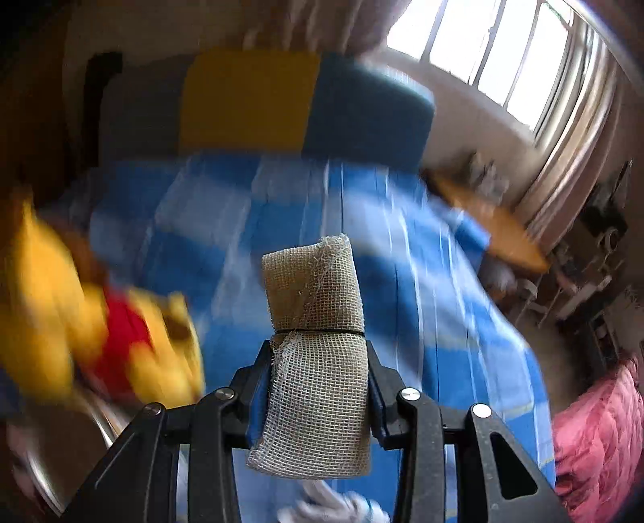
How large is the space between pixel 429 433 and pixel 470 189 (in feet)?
3.914

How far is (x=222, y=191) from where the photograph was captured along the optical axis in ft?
1.615

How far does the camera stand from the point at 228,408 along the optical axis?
0.072 m

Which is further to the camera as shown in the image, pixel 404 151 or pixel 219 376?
pixel 404 151

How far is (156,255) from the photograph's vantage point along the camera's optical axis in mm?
376

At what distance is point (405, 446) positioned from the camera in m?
0.062

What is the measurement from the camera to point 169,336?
207 mm

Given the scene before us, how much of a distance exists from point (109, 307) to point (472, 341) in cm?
55.4

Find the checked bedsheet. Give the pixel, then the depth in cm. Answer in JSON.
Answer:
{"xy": [402, 281], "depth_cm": 40.2}

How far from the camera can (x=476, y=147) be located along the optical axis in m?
0.856

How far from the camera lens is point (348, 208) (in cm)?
48.0

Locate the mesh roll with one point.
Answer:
[316,354]

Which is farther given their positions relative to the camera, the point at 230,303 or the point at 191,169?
the point at 191,169

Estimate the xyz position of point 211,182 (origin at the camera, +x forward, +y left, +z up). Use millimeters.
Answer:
(489, 235, 222)

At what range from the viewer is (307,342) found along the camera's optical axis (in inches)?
3.91

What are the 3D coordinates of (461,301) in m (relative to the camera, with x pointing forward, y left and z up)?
(0.444, -0.297, -0.042)

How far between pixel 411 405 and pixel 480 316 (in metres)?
0.517

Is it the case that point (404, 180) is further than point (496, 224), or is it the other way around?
point (496, 224)

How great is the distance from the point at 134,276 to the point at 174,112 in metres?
0.518
